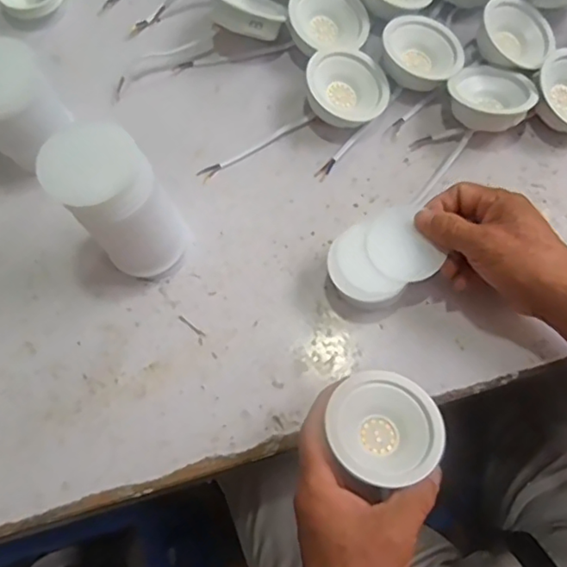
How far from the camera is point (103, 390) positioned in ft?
1.468

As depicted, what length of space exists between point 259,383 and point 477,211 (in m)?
0.202

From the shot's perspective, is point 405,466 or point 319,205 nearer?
point 405,466

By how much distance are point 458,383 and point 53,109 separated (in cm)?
37.0

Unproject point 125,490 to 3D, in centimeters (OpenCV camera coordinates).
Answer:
(-11.1, 14.6, 42.5)

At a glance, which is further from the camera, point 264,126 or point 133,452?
point 264,126

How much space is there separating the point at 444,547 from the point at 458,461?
9.1cm

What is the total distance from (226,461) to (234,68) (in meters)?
0.338

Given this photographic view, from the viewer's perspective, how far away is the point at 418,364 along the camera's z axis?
17.34 inches

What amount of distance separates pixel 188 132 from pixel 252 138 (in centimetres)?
5.5

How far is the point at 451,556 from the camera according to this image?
1.705 feet

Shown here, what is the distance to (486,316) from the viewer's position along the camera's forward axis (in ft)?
1.457

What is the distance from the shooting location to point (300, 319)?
45.6cm

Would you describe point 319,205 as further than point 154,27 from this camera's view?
No

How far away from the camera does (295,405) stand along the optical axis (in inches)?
17.16

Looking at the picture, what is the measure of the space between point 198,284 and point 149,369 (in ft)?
0.243

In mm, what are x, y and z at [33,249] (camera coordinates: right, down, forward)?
(-199, -27, 486)

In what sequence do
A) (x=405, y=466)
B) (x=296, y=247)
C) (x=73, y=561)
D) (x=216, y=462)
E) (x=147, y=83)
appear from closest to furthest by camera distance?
(x=405, y=466), (x=216, y=462), (x=296, y=247), (x=147, y=83), (x=73, y=561)

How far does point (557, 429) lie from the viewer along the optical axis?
588mm

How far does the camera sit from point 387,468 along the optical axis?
34.5cm

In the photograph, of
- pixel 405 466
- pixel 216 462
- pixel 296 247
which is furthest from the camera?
pixel 296 247

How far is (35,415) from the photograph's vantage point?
441 millimetres

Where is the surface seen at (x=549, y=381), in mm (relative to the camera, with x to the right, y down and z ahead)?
(279, 103, 607)
